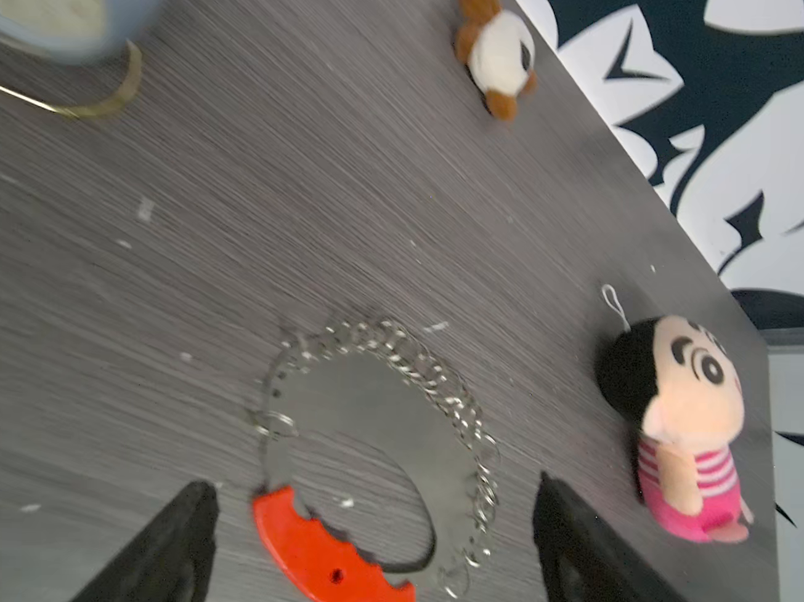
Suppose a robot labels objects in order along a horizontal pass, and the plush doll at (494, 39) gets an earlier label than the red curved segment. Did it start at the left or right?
right
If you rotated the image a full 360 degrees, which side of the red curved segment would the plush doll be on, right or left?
right
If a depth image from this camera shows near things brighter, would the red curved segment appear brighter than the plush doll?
yes
